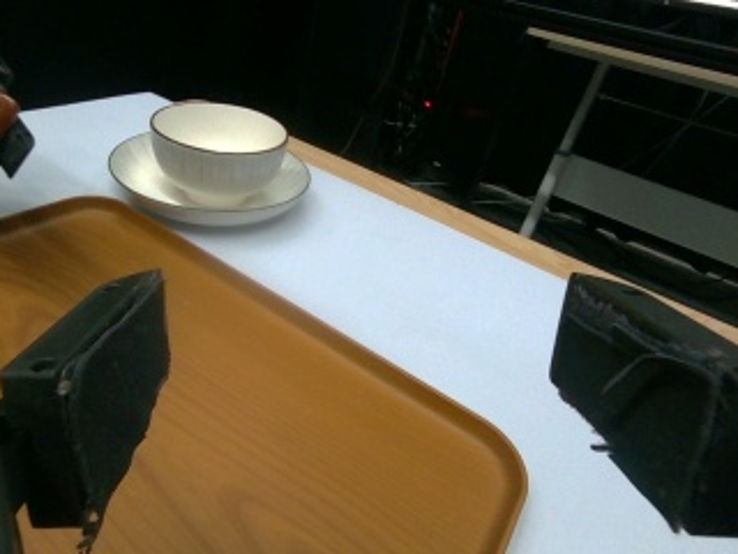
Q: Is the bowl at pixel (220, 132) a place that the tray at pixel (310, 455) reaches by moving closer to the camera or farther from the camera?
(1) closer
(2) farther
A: 2
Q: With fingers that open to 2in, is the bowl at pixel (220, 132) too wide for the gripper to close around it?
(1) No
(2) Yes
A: 2
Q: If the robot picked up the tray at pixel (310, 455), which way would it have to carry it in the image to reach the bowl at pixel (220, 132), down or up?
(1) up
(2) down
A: 1
